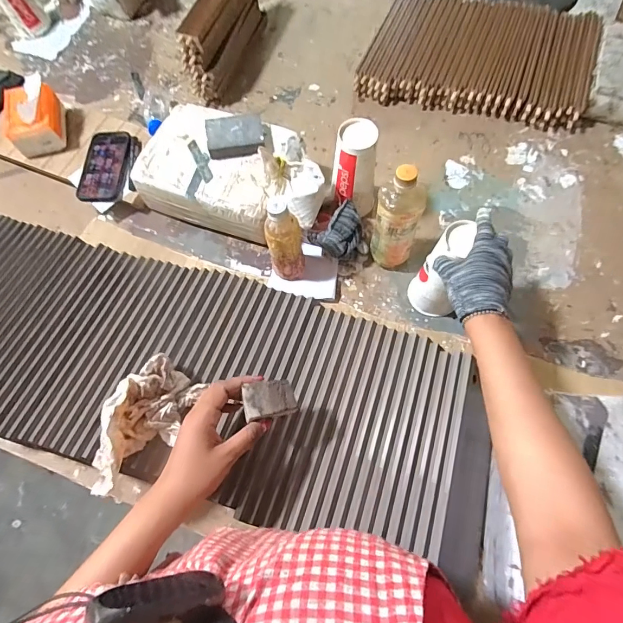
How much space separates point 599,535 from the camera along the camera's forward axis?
1.042 ft

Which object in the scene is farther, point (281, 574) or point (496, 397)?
point (496, 397)

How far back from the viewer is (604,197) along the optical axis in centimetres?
77.8

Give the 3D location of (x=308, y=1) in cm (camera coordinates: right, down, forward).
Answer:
(-0.9, -77.2, 99.3)

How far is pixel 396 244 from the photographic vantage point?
641 millimetres

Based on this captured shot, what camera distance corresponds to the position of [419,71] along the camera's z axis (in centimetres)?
83.1

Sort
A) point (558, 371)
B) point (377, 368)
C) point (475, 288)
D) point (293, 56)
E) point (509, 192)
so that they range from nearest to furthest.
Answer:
point (475, 288) → point (377, 368) → point (558, 371) → point (509, 192) → point (293, 56)

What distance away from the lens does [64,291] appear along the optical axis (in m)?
0.61

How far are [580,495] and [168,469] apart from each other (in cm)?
37.9

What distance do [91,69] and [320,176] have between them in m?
0.72

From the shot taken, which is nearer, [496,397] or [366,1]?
[496,397]

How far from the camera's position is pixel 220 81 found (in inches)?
34.16

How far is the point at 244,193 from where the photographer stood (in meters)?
0.67

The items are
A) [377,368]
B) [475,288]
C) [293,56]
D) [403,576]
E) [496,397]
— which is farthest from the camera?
[293,56]

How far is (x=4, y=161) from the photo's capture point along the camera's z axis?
85.6cm

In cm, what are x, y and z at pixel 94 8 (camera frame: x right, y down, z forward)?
(-56.7, -79.0, 102.7)

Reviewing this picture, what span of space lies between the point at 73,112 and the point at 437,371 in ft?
3.05

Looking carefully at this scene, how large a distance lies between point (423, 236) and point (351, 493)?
47.7 centimetres

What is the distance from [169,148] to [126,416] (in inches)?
19.17

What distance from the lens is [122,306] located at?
23.21 inches

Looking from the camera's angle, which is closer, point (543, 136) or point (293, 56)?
point (543, 136)

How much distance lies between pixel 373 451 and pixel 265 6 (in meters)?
1.07

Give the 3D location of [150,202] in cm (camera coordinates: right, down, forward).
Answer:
(-30.5, -20.6, 74.1)
